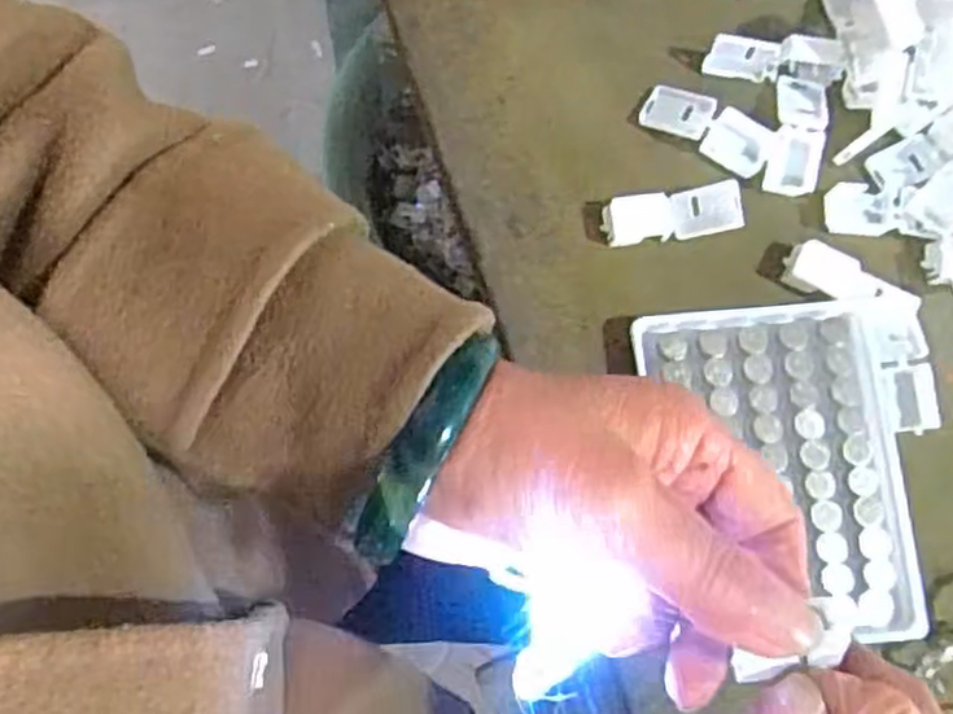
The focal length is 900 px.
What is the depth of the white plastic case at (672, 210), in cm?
36.1
